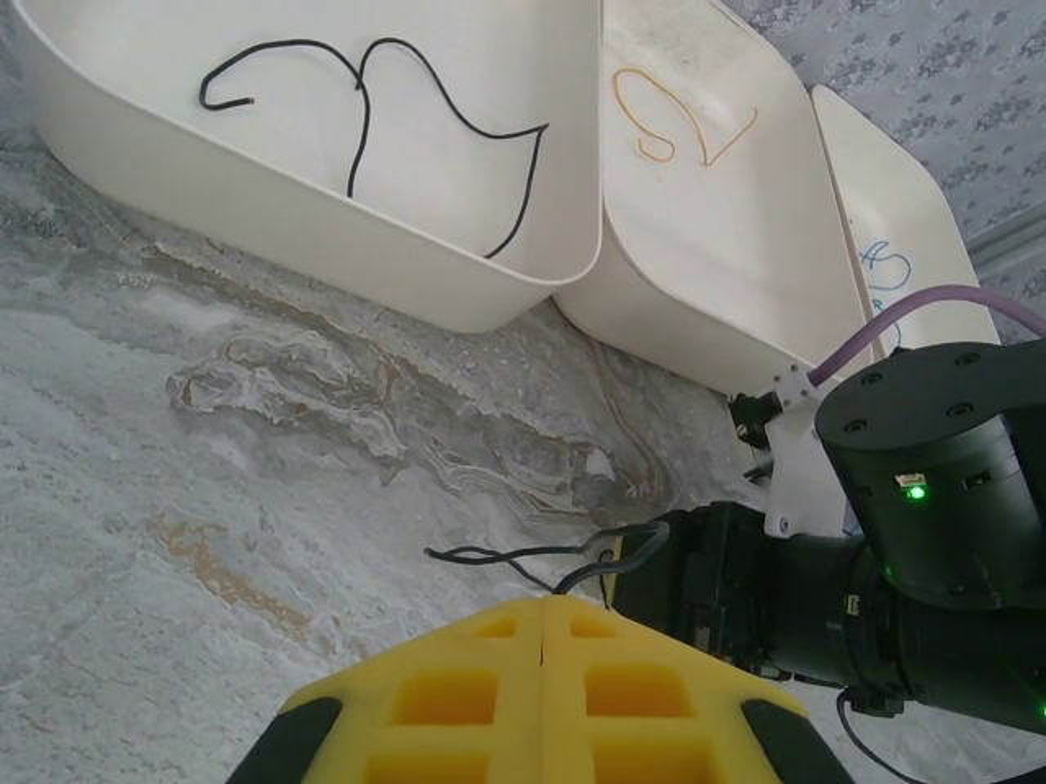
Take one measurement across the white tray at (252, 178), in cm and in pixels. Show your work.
Real span ≈ 24.9 cm
Edges: (66, 165), (598, 165)
Apparent span = 598 − 66 = 532 px
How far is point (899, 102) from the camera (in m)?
0.657
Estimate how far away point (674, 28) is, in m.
0.577
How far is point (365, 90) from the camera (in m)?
0.376
